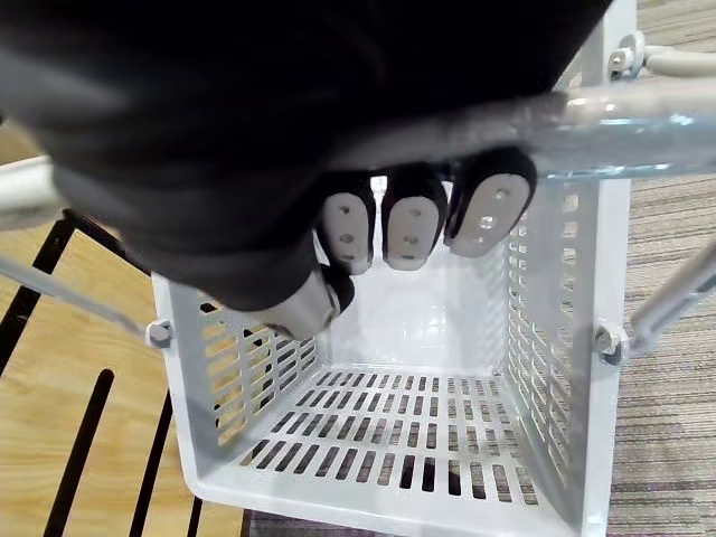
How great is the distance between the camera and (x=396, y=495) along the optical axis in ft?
0.72

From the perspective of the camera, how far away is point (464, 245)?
3.76 inches

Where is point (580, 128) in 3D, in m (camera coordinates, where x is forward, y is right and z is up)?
(0.064, 0.044, 0.029)

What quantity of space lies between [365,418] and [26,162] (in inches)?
11.38

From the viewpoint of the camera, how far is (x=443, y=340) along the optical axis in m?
0.39

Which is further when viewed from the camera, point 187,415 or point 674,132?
point 187,415

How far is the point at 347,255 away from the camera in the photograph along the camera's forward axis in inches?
3.97

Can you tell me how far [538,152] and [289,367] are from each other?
1.030 ft

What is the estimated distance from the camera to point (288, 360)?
34.2cm

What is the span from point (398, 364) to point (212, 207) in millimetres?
374

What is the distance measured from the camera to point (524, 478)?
0.22 metres

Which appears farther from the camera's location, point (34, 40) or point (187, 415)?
point (187, 415)

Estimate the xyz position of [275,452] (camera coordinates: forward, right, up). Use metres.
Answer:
(0.273, -0.059, -0.139)

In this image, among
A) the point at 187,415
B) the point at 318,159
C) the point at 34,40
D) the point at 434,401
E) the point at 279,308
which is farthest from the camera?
the point at 434,401

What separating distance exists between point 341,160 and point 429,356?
352 millimetres

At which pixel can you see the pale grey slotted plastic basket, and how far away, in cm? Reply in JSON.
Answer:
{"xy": [402, 446], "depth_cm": 26.5}

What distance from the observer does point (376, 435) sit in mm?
283

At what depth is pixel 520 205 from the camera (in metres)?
0.08
